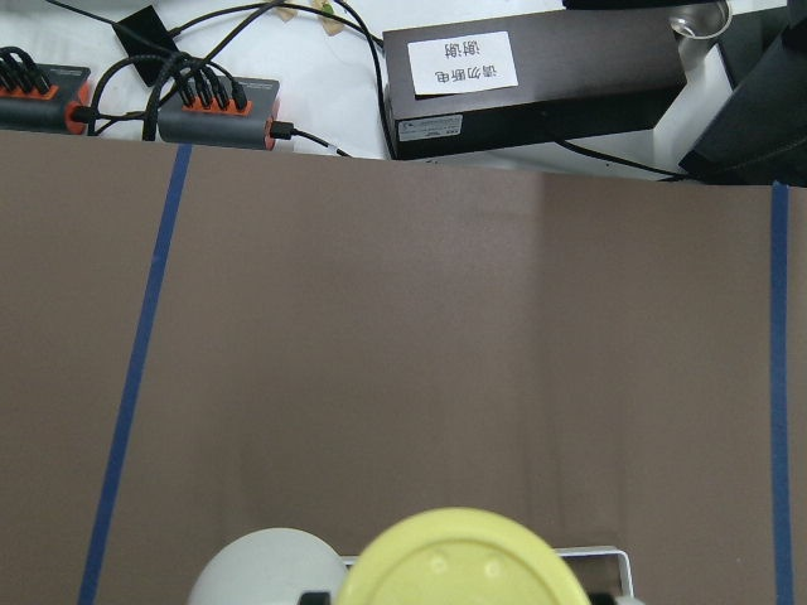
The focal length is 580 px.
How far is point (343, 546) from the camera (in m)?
0.342
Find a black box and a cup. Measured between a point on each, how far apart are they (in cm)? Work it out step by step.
Black box: pixel (600, 72), depth ~ 45.1 cm
Cup: pixel (699, 24), depth ~ 46.7 cm
Gap in the image plane ~ 9.6 cm
Depth gap = 46.7 - 45.1 = 1.6 cm
Total distance = sqrt(gap in the image plane**2 + depth gap**2) = sqrt(9.6**2 + 1.6**2) = 9.7 cm
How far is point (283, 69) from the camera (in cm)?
53.3
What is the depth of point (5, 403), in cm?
36.7
